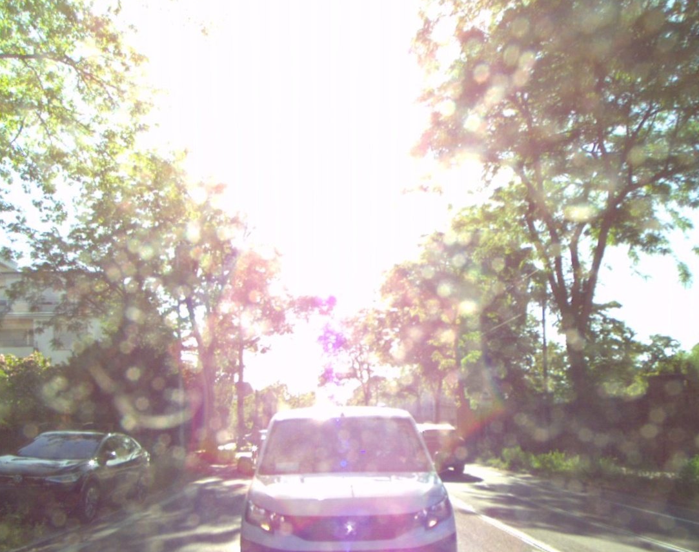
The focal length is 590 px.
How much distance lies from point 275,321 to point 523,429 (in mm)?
17783

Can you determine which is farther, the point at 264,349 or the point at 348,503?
the point at 264,349

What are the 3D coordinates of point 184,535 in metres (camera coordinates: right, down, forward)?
(-2.71, 4.15, 8.82)

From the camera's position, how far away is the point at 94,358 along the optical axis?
27503 millimetres

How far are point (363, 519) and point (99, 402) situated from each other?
82.6ft

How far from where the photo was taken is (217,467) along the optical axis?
2522 cm

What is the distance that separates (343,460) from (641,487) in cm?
898

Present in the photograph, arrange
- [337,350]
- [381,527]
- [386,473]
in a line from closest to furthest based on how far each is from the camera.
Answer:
[381,527] < [386,473] < [337,350]

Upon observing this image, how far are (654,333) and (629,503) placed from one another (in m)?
72.9

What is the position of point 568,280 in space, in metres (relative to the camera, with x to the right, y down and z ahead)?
(5.50, 0.18, 15.35)

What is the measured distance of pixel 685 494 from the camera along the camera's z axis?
10.4 meters

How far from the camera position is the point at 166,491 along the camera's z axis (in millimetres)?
14823

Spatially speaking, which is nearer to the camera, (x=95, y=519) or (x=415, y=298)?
(x=95, y=519)

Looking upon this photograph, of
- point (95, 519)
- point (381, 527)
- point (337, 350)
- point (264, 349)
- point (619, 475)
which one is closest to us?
point (381, 527)

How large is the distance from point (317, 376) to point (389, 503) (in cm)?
6825

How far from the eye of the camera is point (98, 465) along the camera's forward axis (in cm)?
1031

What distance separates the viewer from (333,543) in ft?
13.4

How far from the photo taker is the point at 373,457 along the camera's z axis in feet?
20.0

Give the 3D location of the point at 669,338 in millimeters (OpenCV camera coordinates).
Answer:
(40855, 8102, 76258)

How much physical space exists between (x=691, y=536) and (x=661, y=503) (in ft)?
9.05

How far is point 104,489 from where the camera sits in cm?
1027

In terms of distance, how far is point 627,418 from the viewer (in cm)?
1907

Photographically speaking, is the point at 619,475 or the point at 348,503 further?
the point at 619,475
